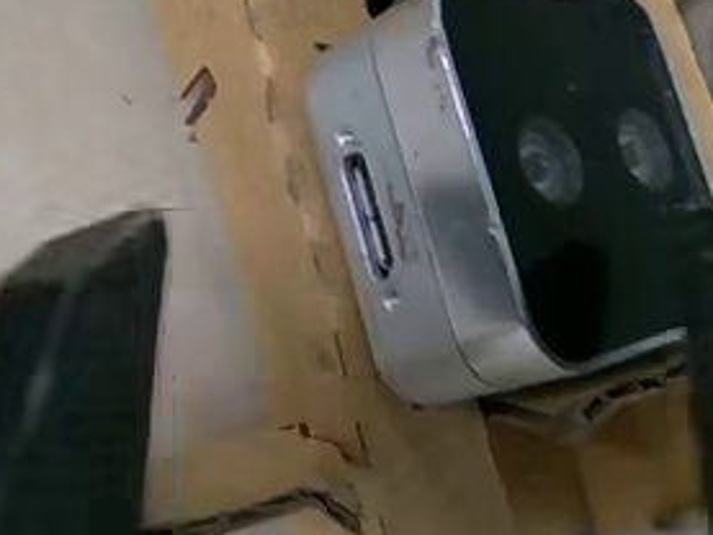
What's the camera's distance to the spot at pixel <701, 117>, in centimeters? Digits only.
12.3
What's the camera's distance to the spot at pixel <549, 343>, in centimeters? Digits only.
9.5
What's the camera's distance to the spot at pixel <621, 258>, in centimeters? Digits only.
10.3
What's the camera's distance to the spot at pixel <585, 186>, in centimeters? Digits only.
10.3
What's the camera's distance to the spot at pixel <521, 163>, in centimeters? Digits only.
9.9
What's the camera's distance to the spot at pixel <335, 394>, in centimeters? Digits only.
10.9
